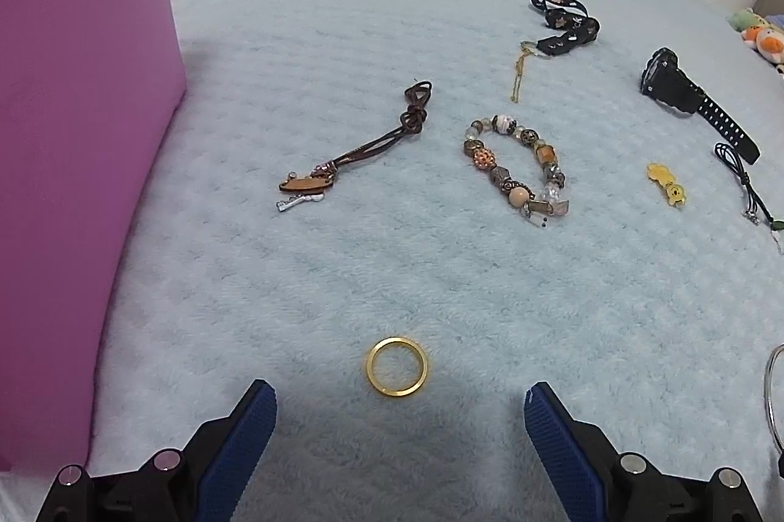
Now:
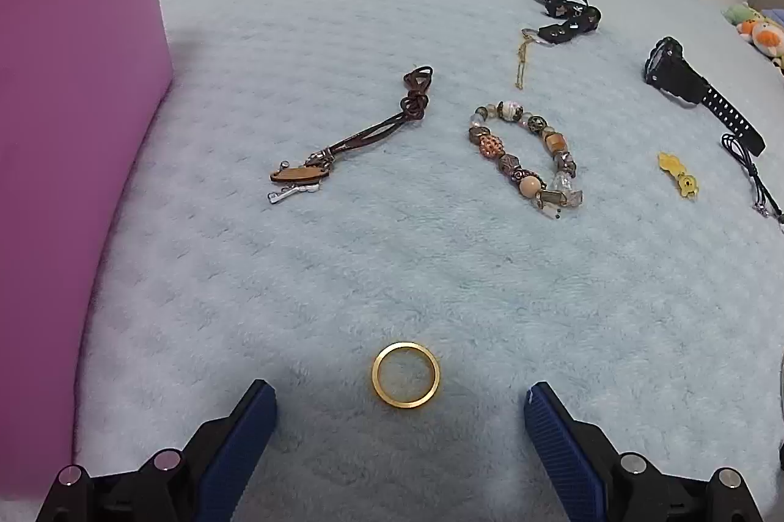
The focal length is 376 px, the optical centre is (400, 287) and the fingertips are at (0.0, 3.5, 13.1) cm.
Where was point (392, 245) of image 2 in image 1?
[388, 251]
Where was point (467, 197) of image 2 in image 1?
[459, 207]
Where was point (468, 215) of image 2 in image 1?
[460, 224]
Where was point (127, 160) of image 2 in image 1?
[143, 167]
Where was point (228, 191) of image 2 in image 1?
[240, 199]
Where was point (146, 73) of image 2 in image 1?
[160, 82]
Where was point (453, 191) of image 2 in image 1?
[447, 201]
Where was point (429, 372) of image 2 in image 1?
[419, 365]
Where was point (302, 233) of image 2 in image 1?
[308, 239]
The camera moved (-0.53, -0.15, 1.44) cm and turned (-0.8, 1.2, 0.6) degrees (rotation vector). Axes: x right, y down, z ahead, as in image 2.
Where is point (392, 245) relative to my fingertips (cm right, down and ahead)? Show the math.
Same point in image 1: (388, 251)
Lens distortion: small
Corrected for the turn = (388, 251) rotated by (0.8, -1.2, -0.6) degrees = (380, 246)
Disparity in x = 380 - 392 = -12 px
Pixels from centre = 380 - 400 = -20 px
Depth = (focal length * move right - pixels from centre * move ahead) / disparity = (376 * (-0.53) - (-20) * 1.44) / (-12) = (-199.28 - (-28.8)) / (-12) = -170.48 / (-12) = 14.2 cm
Right of the camera = (x - centre x) * depth / focal length = (392 - 400) * 14.2 / 376 = -0.3 cm
Down from the camera = (y - centre y) * depth / focal length = (245 - 287) * 14.2 / 376 = -1.6 cm
Offset = (right, down, depth) - fingertips = (-0.3, -1.6, 14.2) - (0.0, 3.5, 13.1) = (-0.3, -5.1, 1.1) cm
Between the fingers? no
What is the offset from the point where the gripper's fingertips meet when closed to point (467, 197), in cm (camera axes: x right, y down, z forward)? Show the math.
Same point in image 1: (459, 207)
Lens distortion: small
Corrected for the turn = (459, 207) rotated by (0.8, -1.2, -0.6) degrees = (450, 201)
Disparity in x = 450 - 467 = -17 px
Pixels from centre = 450 - 400 = 50 px
Depth = (focal length * move right - pixels from centre * move ahead) / disparity = (376 * (-0.53) - 50 * 1.44) / (-17) = (-199.28 - 72) / (-17) = -271.28 / (-17) = 16.0 cm
Right of the camera = (x - centre x) * depth / focal length = (467 - 400) * 16.0 / 376 = 2.9 cm
Down from the camera = (y - centre y) * depth / focal length = (197 - 287) * 16.0 / 376 = -3.8 cm
Offset = (right, down, depth) - fingertips = (2.9, -3.8, 16.0) - (0.0, 3.5, 13.1) = (2.9, -7.3, 2.9) cm
Between the fingers? no
